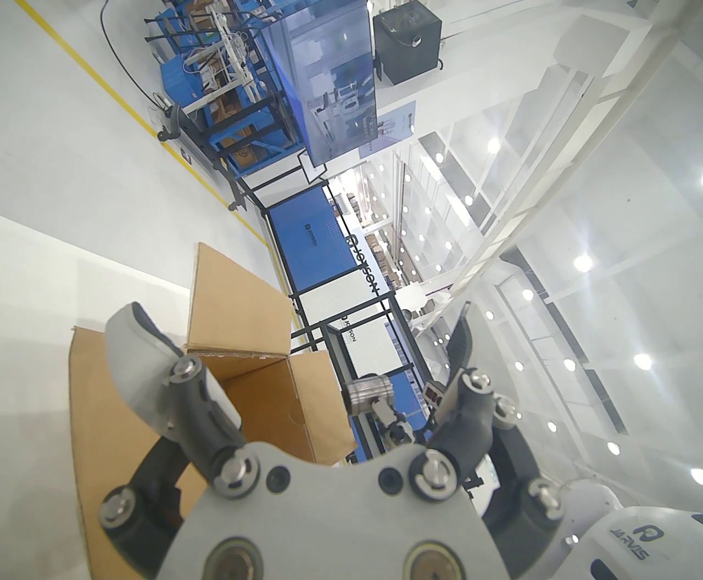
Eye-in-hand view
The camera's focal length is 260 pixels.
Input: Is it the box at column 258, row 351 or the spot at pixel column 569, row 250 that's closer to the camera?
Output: The box at column 258, row 351
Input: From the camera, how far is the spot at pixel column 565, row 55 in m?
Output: 2.83 m
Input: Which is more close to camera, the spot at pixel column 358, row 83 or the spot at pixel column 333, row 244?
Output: The spot at pixel column 358, row 83
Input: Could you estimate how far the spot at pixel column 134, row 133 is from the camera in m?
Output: 1.61 m
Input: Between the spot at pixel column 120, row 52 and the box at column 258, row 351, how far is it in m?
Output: 2.77 m
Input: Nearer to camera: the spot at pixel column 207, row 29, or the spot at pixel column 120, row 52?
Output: The spot at pixel column 120, row 52
